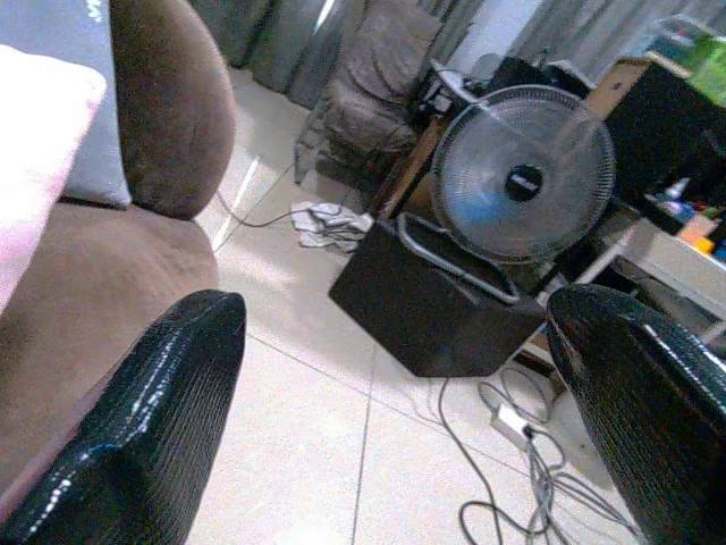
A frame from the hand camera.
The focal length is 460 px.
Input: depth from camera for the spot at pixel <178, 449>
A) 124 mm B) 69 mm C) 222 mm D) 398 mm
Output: B
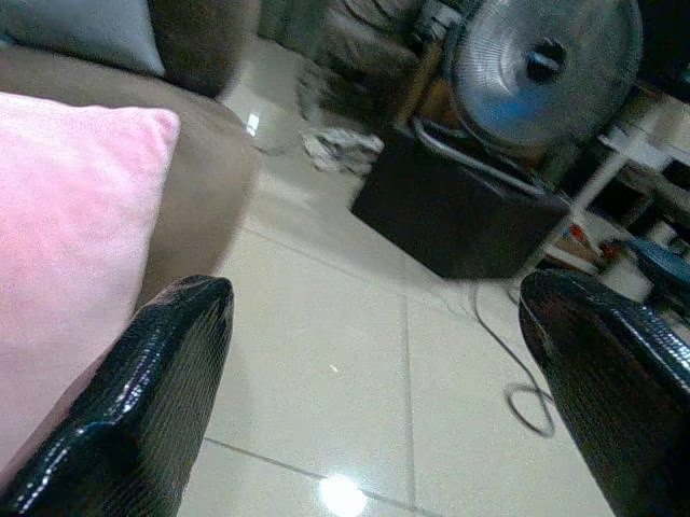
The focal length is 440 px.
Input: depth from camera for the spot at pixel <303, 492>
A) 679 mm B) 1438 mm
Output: A
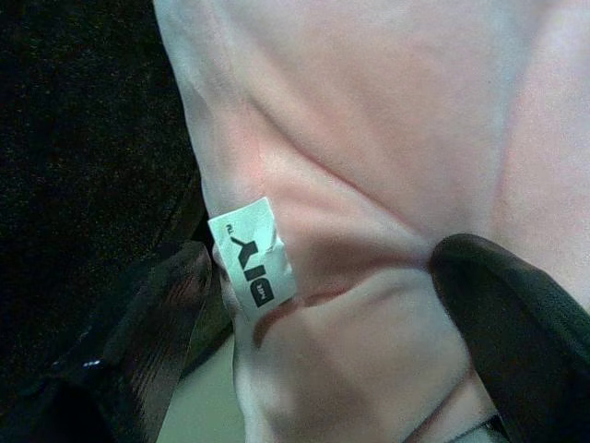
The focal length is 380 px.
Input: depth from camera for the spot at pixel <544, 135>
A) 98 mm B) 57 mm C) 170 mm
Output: A
